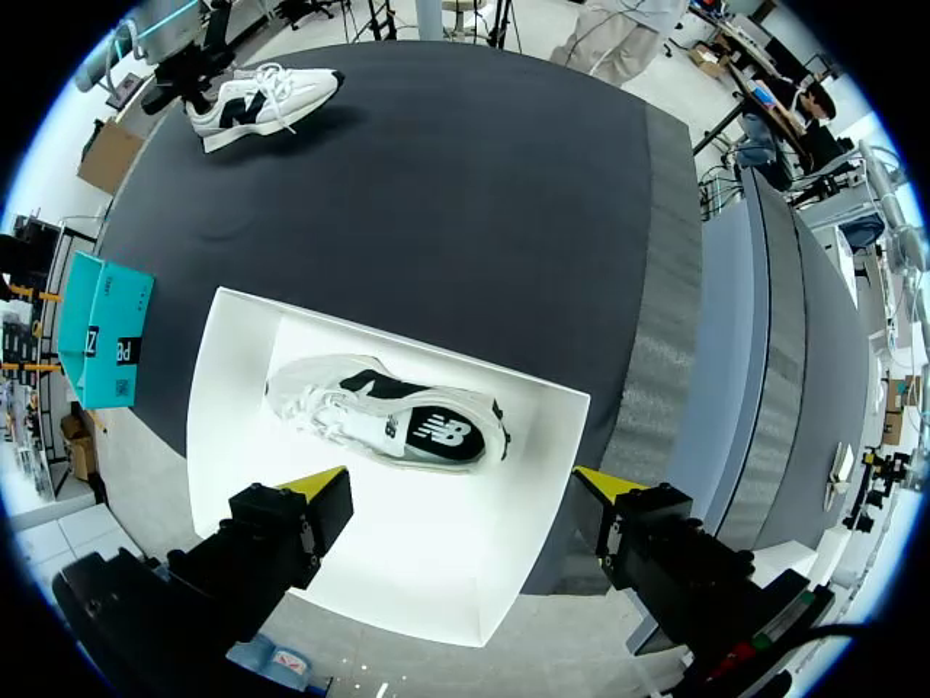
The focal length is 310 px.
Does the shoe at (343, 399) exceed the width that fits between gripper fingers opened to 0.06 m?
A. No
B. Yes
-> B. Yes
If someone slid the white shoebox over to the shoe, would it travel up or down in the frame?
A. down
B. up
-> B. up
